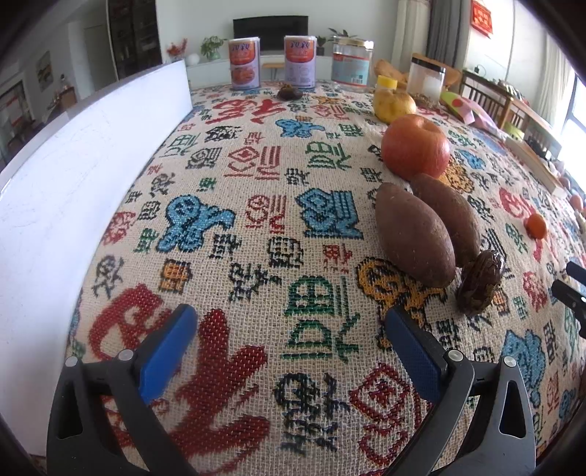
does the spot at 443,287 sit further than 20 centimeters away from the lens
Write 1 for yes and 0 for no.
Answer:
0
Which of the spot at 120,104 and the dark fruit seen at 479,286 is at the front, depth-wise?
Answer:
the dark fruit seen at 479,286
Is the apple seen at 415,150 less than 22 centimeters out from the lens? Write 1 for yes and 0 for no.
Answer:
1
